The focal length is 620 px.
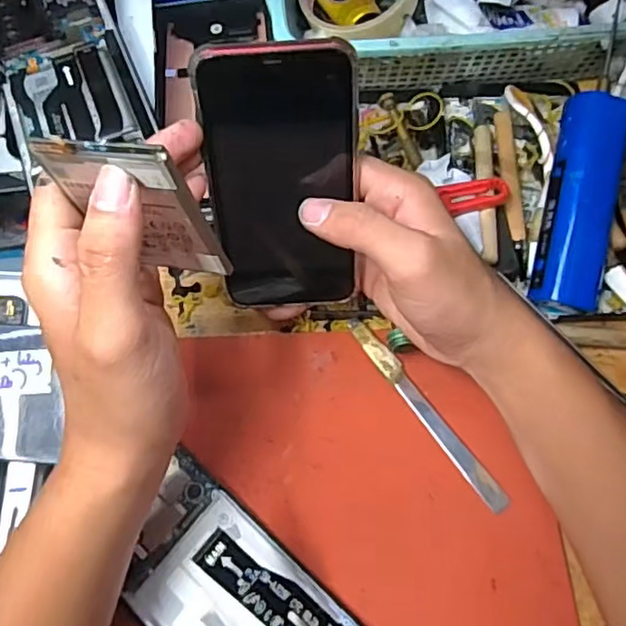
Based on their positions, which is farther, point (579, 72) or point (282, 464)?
point (579, 72)

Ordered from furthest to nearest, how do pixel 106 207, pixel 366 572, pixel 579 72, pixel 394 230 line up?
pixel 579 72 → pixel 366 572 → pixel 394 230 → pixel 106 207

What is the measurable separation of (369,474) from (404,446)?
0.080 ft

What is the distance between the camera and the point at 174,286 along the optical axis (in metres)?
0.401

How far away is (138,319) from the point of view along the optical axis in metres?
0.226

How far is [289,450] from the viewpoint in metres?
0.360

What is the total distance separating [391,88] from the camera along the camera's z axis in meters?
0.433

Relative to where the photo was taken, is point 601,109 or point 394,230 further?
point 601,109

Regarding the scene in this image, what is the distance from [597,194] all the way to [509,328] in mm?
117

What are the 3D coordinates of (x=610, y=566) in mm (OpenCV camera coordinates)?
(133, 111, 300)

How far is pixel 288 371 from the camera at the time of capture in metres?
0.375

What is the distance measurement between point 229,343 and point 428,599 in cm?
16.9

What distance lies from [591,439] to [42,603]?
24.2cm

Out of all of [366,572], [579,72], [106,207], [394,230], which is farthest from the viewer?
[579,72]

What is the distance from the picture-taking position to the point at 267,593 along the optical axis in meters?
0.298

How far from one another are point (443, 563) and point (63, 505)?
0.625 ft

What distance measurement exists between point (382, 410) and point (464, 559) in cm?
8.3

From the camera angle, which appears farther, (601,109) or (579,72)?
(579,72)

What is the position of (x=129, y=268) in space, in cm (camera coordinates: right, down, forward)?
(-6.7, -1.7, 22.2)

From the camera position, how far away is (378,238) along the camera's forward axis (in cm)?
28.4

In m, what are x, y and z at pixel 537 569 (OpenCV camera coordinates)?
(0.113, 0.126, 0.337)

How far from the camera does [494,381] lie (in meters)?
0.318

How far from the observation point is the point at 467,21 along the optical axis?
41.0 centimetres
